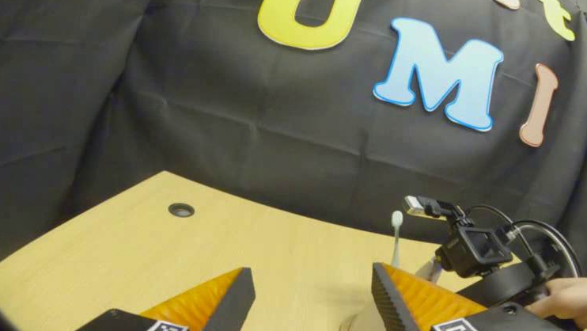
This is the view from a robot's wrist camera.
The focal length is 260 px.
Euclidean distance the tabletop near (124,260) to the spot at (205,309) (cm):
33.8
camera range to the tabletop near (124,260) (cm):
31.7
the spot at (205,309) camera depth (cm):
9.5
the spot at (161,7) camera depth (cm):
73.3
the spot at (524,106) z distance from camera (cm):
59.3
